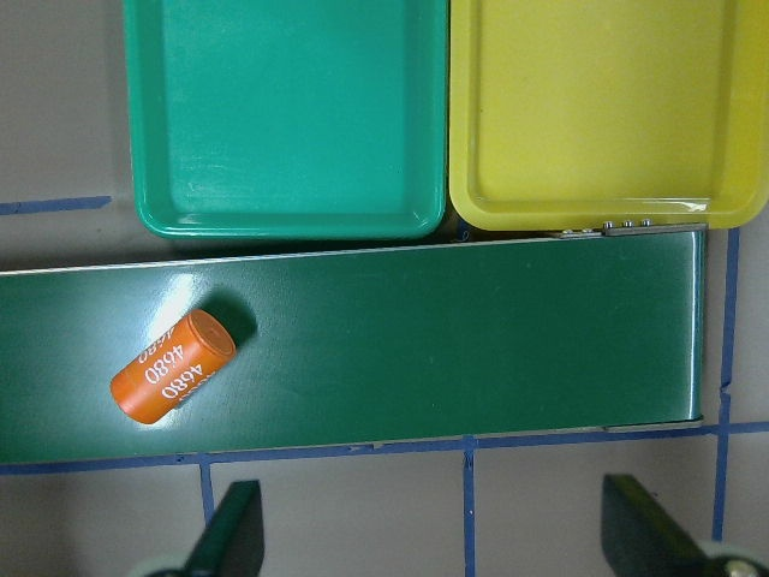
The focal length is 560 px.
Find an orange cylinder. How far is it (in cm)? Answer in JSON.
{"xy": [196, 348], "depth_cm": 40.2}
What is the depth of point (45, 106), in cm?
46.3
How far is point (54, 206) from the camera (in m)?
0.476
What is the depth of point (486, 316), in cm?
42.5
